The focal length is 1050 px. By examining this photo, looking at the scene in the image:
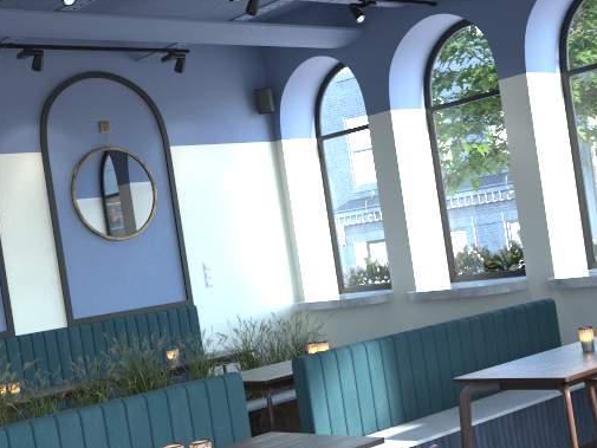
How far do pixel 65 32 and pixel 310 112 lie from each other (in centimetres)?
358

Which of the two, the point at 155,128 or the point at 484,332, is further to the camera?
the point at 155,128

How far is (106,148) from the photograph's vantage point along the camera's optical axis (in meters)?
9.72

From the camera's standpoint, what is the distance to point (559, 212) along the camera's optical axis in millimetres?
8558

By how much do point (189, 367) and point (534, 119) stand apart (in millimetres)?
3395

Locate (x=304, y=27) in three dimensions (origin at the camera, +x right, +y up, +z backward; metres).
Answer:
(0.06, 1.73, -9.36)

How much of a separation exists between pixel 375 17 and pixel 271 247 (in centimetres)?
260

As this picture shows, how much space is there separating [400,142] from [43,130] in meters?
3.16

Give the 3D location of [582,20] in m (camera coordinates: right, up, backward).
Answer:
(2.35, 1.69, -8.59)

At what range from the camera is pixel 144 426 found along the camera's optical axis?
4.81 metres

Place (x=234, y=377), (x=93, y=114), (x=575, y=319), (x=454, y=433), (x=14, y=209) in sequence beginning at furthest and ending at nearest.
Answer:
1. (x=93, y=114)
2. (x=14, y=209)
3. (x=575, y=319)
4. (x=454, y=433)
5. (x=234, y=377)

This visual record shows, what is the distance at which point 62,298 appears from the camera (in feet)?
30.5

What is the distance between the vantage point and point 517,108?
8565mm

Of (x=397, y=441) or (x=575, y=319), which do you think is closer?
(x=397, y=441)

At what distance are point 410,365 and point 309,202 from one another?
17.3 feet

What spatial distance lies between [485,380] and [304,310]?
549 cm

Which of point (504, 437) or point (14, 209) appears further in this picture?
point (14, 209)

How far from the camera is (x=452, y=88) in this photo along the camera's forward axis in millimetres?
9744

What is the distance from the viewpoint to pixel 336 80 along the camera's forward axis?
10.9 metres

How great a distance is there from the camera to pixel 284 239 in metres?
10.9

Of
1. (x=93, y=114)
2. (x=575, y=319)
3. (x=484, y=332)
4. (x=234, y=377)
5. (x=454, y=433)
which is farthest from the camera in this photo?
(x=93, y=114)

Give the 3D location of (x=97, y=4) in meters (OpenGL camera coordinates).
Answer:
(-1.74, 1.92, -9.44)

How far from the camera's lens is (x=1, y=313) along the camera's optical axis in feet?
29.4
